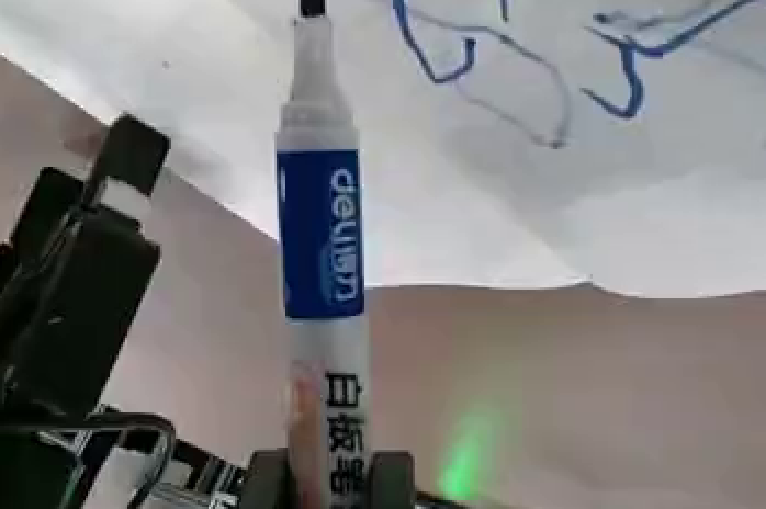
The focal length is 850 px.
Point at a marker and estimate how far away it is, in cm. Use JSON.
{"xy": [317, 141], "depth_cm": 13.6}
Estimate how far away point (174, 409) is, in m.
1.061
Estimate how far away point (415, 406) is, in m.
0.548
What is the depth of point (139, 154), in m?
0.297
